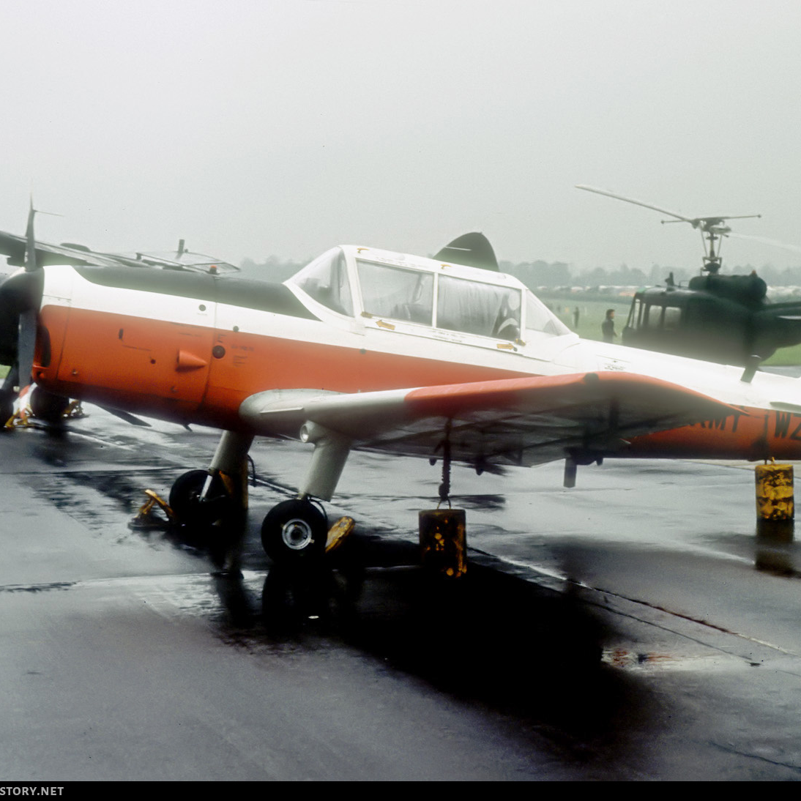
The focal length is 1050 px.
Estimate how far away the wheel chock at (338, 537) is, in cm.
821.1
